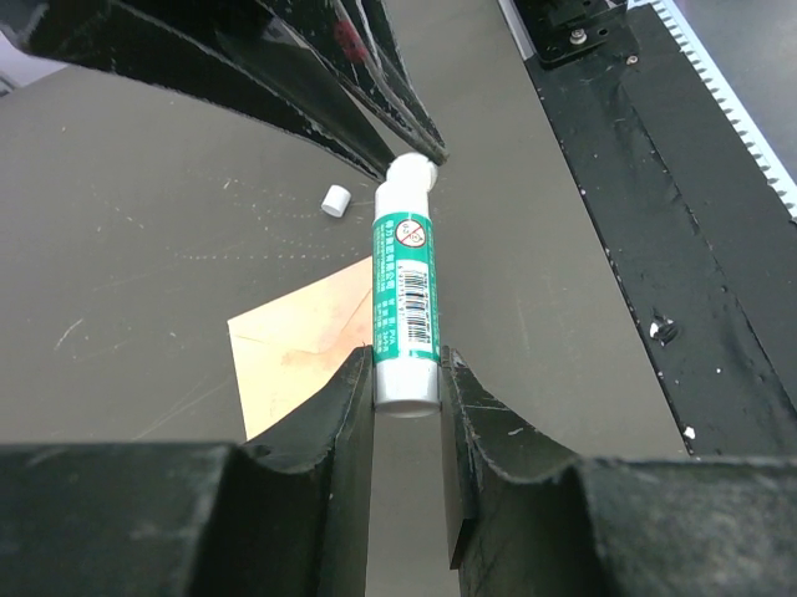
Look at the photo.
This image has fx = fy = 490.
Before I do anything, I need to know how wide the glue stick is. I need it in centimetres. 1.8 cm.
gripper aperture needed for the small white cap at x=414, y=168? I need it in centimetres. 1.6 cm.
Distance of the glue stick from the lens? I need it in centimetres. 13.8 cm.
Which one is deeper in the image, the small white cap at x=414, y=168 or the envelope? The envelope.
